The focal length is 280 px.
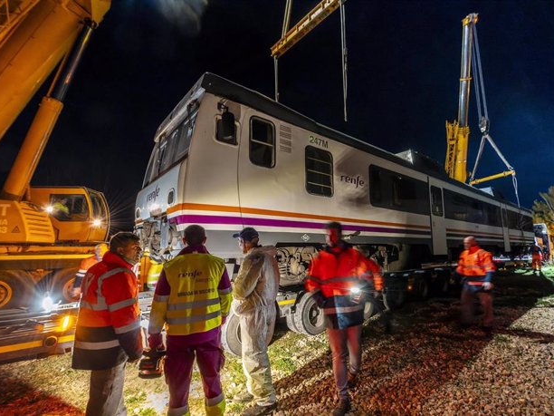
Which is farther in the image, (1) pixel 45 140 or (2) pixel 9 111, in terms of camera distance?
(1) pixel 45 140

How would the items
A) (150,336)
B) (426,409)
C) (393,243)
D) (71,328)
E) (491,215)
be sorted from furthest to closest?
(491,215) > (393,243) > (71,328) > (426,409) > (150,336)

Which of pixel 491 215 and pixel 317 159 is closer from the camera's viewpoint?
pixel 317 159

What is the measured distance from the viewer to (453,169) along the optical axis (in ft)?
51.2

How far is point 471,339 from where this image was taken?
4540mm

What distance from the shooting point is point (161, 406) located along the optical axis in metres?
2.94

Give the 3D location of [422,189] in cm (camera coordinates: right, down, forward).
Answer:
(426, -53, 811)

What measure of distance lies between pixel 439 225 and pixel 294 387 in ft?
24.6

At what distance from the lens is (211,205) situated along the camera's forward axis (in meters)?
3.68

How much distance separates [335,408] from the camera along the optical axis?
2667mm

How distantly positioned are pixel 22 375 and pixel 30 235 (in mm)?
3902

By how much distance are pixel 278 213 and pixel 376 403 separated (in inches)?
105

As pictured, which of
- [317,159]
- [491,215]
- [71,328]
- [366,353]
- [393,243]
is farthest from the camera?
[491,215]

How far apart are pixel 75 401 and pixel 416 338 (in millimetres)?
4809

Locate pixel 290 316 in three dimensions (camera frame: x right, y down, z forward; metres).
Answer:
(0.22, 1.82, 4.67)

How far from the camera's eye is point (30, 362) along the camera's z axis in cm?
416

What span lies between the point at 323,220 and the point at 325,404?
291 cm

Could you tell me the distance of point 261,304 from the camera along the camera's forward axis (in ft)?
9.33

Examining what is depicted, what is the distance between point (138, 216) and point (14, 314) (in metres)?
2.27

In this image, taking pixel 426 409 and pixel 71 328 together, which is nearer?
pixel 426 409

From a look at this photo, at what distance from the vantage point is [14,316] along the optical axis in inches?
164

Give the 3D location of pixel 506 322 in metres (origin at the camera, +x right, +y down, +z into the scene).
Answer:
(4.52, 2.25, 5.44)

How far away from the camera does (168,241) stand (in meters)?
3.90
